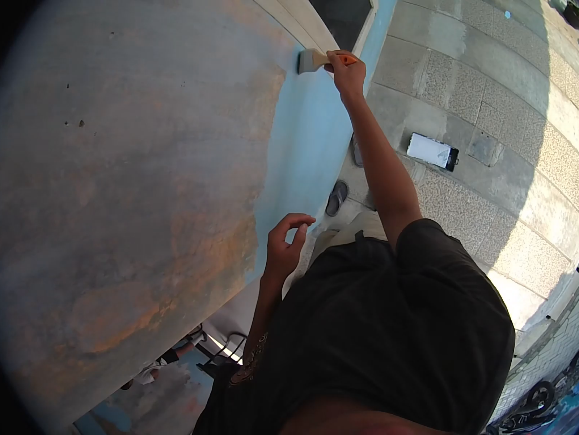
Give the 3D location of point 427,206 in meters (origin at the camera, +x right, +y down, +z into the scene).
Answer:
(0.879, -0.071, 1.234)

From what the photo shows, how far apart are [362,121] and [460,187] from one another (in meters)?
1.152

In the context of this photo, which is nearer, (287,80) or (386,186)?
(386,186)

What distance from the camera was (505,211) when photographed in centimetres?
95.3

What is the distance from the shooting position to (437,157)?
1.090 meters

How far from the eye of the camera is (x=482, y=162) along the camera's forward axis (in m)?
0.975

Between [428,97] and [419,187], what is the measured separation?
594 millimetres

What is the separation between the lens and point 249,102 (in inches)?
16.49

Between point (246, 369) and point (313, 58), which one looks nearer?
point (246, 369)

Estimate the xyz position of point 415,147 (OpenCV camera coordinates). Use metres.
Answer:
(0.739, -0.418, 1.124)

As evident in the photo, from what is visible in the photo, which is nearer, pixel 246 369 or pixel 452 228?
pixel 246 369

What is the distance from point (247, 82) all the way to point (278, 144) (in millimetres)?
242

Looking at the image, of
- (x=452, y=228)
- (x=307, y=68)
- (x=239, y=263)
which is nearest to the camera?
(x=307, y=68)

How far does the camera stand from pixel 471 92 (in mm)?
875

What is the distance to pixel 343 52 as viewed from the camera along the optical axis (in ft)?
1.228

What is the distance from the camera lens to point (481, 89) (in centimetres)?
82.2

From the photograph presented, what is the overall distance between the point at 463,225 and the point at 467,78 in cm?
99.4

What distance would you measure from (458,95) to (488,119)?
25.0 cm

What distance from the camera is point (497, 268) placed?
1.051 metres

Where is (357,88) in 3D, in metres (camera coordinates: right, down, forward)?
(0.133, -0.261, 0.382)

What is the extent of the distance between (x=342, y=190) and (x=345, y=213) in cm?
16.9

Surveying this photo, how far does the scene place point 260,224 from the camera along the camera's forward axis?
738mm

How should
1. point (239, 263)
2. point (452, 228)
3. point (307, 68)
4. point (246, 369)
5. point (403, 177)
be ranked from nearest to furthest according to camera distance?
point (246, 369)
point (403, 177)
point (307, 68)
point (239, 263)
point (452, 228)
